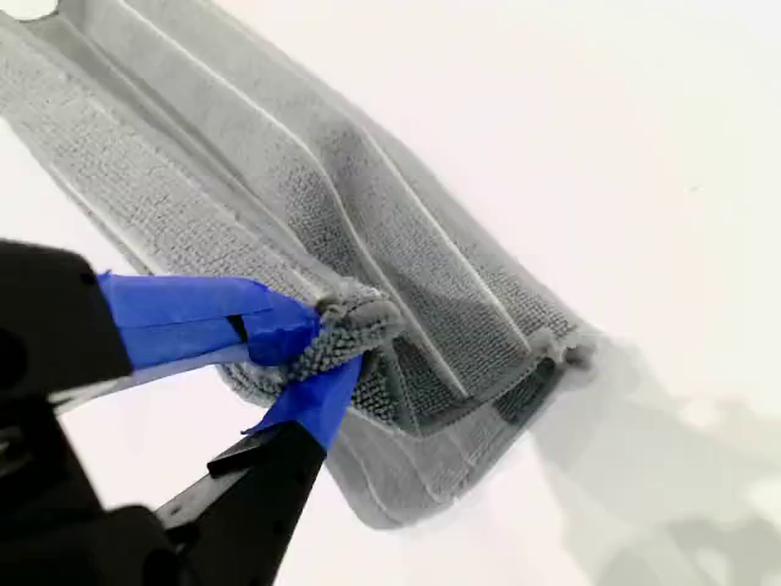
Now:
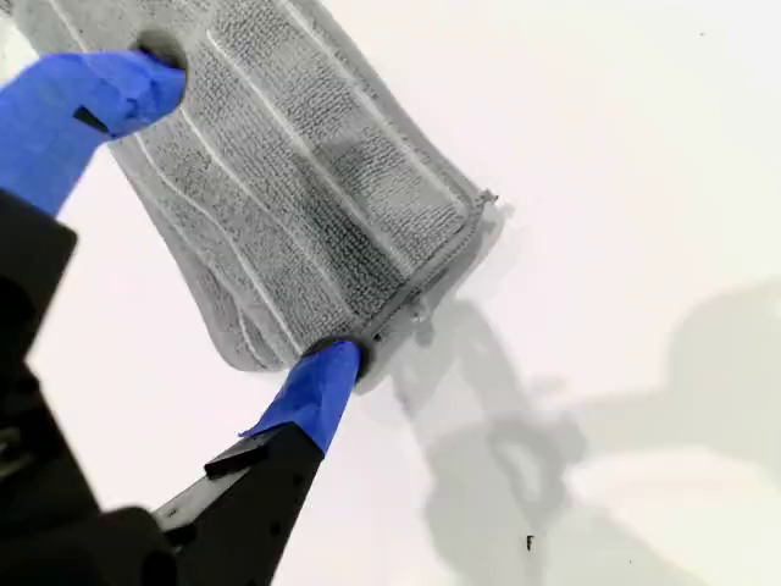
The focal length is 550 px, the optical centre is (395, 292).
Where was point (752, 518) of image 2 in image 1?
out of view
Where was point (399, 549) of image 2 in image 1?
out of view
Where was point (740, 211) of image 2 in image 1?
out of view
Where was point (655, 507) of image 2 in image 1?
out of view
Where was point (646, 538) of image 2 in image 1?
out of view
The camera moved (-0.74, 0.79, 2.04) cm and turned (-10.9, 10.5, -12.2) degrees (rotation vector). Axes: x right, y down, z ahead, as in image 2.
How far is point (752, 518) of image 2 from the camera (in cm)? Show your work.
Match in image 1: out of view, so can't triangulate
Depth ≈ 14.5 cm
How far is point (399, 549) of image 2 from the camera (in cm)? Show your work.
Match in image 1: out of view, so can't triangulate
Depth ≈ 19.9 cm
